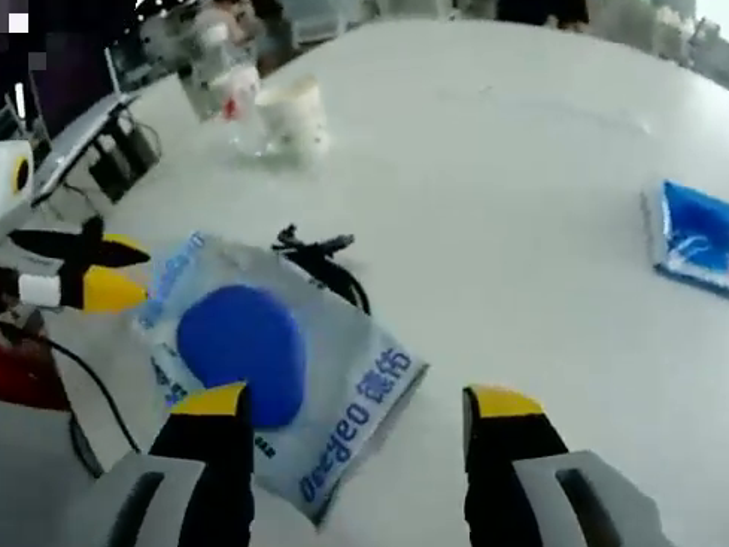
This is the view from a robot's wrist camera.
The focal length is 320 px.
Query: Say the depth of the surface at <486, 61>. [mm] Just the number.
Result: 427
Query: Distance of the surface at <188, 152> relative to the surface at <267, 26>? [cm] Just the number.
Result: 261.3
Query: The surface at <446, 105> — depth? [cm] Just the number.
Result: 34.5
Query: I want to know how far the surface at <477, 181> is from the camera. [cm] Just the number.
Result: 25.2
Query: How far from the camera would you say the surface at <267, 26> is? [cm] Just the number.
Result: 206.3
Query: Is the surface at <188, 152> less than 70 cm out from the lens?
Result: yes
